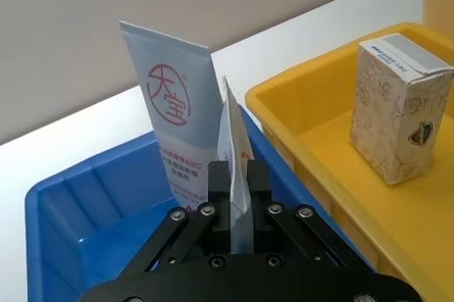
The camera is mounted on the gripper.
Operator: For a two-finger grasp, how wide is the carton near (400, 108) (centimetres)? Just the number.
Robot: 6.5
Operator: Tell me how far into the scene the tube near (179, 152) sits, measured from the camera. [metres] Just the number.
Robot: 0.237
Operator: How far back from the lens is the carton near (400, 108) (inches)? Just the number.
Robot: 10.4
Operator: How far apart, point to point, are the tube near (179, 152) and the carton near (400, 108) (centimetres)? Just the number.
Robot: 14.8
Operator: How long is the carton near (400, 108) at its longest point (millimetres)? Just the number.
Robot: 106
